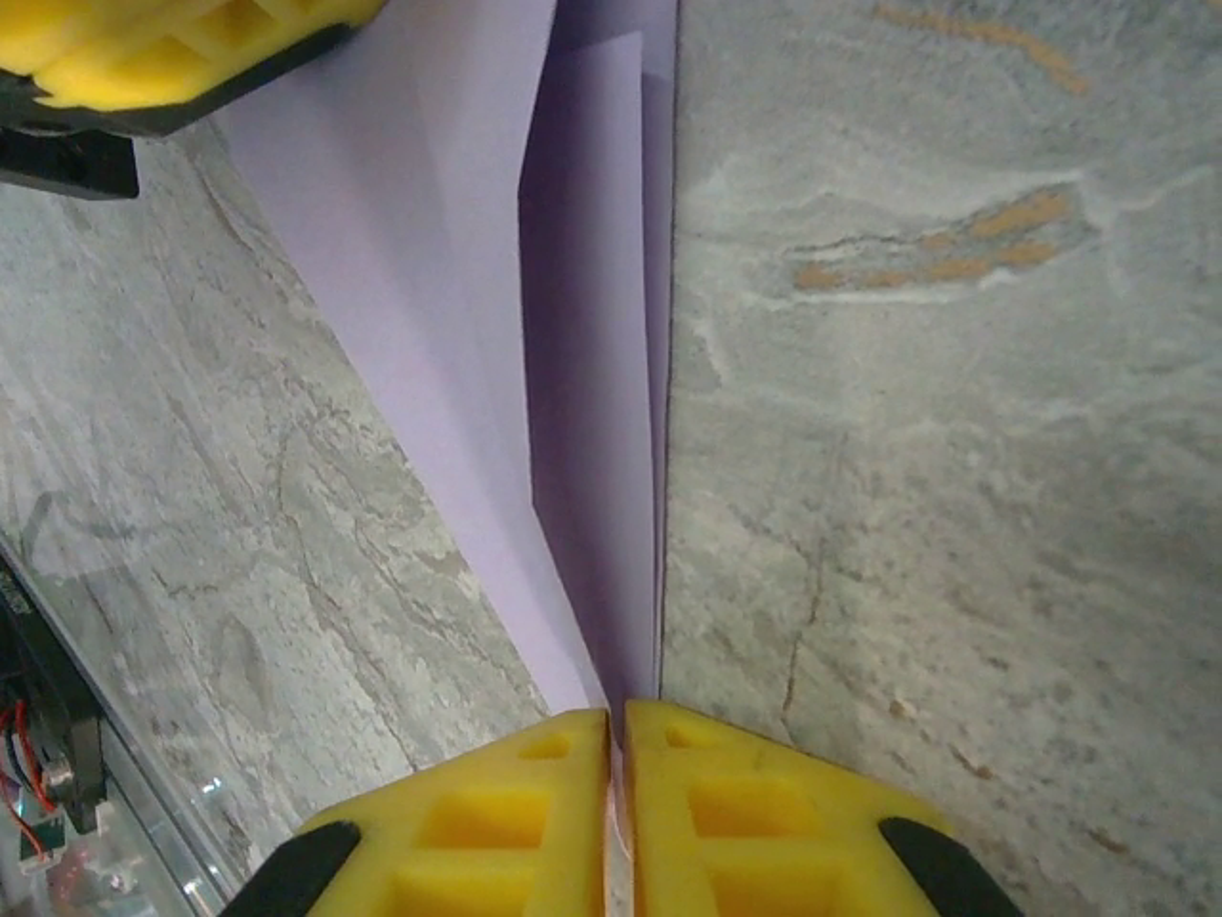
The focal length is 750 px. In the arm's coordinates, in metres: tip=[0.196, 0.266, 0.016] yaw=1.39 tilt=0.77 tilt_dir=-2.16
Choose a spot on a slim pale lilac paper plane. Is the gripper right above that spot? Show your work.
Slim pale lilac paper plane: pixel (461, 176)
Where the gripper would land: (637, 732)
Gap right in the image ≈ -0.026 m
Gap up in the image ≈ 0.071 m
Image right, in the arm's axes = (cos(yaw), sin(yaw)) = (cos(1.39), sin(1.39)) = (0.180, 0.984)
Image up, in the arm's axes = (-sin(yaw), cos(yaw)) = (-0.984, 0.180)
Move = gap right × image right + gap up × image up = -0.026 × (0.180, 0.984) + 0.071 × (-0.984, 0.180) = (-0.075, -0.013) m
New position = tip + move = (0.196, 0.266) + (-0.075, -0.013) = (0.121, 0.253) m
Length of the move = √((-0.075)² + (-0.013)²) = 0.076 m
Lined up (within 0.02 m)? 0.076 ≥ 0.02, so no
